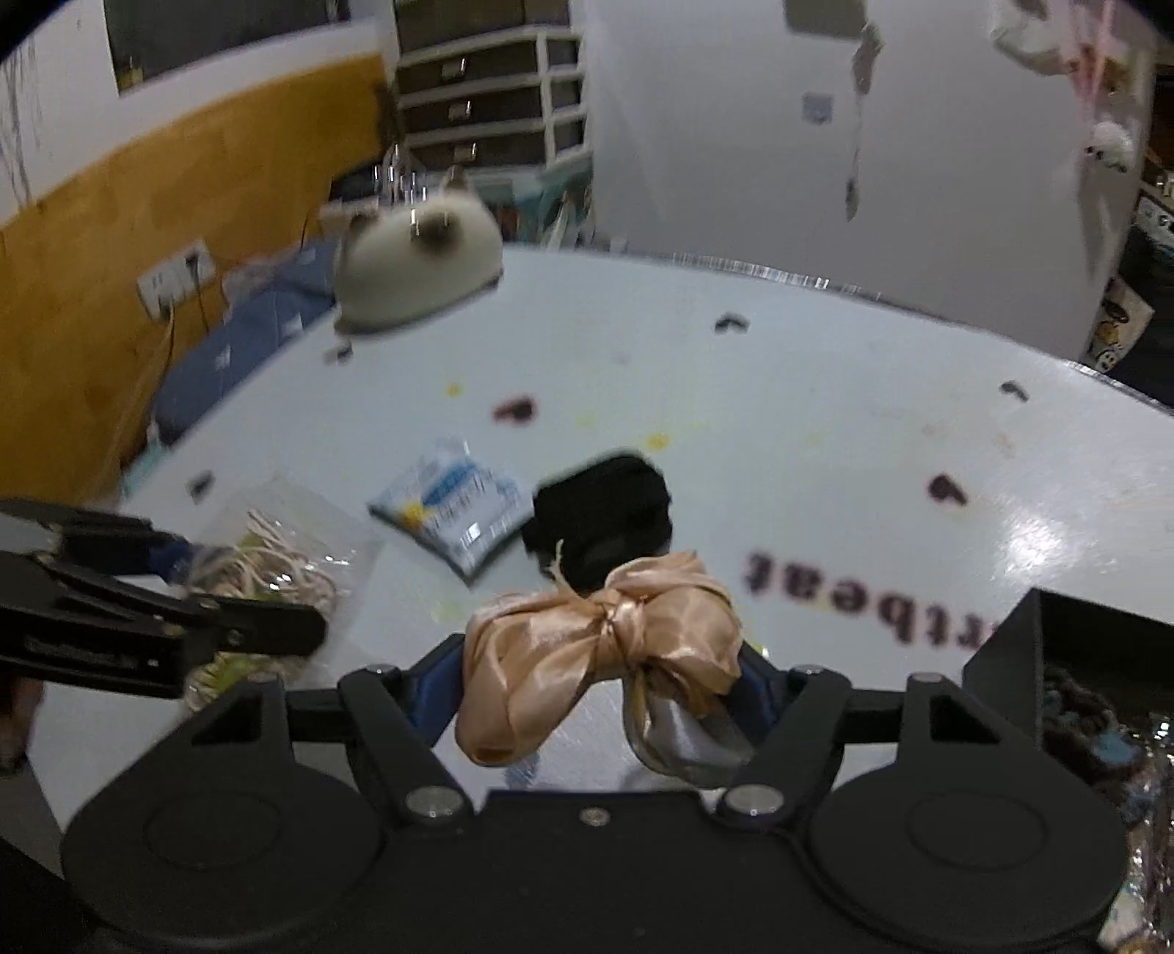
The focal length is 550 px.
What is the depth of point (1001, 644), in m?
0.182
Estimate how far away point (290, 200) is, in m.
0.913
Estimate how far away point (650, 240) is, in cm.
111.2
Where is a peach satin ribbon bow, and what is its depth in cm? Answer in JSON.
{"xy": [662, 624], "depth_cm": 11.7}
